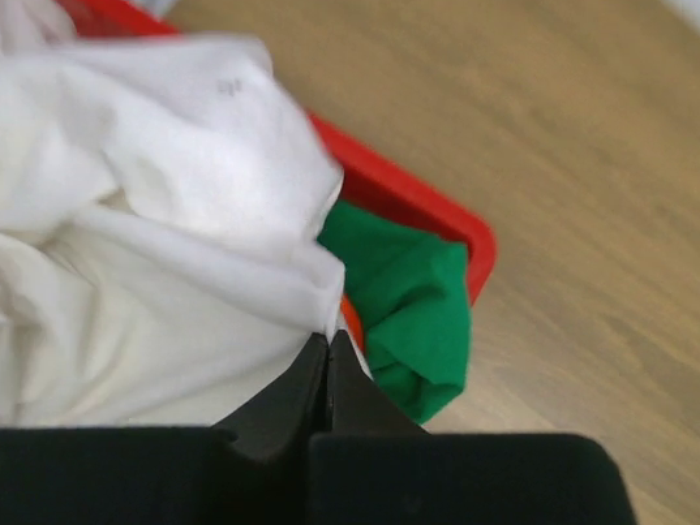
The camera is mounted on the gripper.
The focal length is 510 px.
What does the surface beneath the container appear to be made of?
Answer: Wood or wood-effect laminate
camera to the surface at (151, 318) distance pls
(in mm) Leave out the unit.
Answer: 188
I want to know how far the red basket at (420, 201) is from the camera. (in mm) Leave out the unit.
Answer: 261
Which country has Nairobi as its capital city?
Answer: Nairobi is the capital city of Kenya.
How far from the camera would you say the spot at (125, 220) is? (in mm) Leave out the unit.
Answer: 180
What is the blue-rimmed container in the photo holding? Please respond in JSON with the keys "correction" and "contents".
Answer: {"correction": "The rim of the container is red, not blue.", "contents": "pieces of fabric"}
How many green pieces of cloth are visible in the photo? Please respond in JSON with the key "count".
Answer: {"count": 1}
